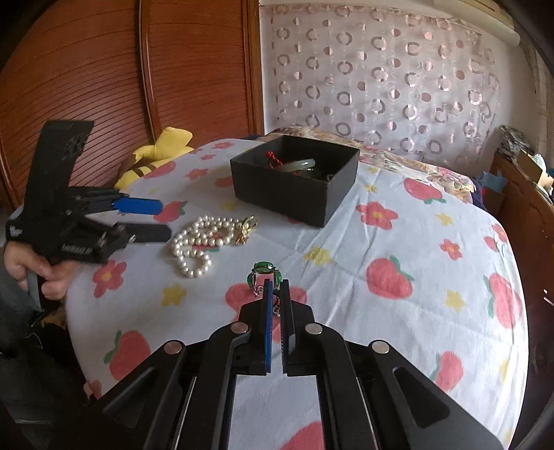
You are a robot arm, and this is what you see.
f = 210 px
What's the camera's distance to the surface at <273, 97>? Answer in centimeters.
200.0
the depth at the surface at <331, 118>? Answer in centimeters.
186.6
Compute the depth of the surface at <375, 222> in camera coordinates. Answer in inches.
9.3
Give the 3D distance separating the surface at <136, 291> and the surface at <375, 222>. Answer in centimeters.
27.4
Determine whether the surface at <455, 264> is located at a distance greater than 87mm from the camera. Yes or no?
Yes.
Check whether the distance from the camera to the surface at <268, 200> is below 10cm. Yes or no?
No.
